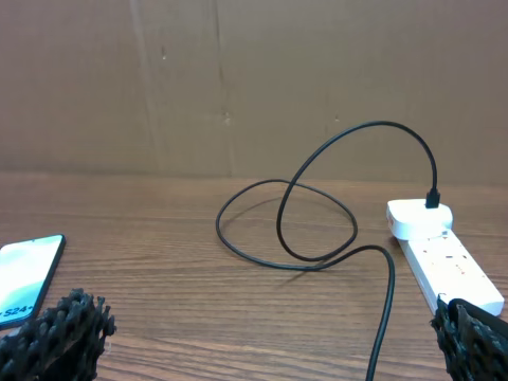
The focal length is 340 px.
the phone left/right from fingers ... left: 28.7 cm
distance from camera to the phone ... 35.5 cm
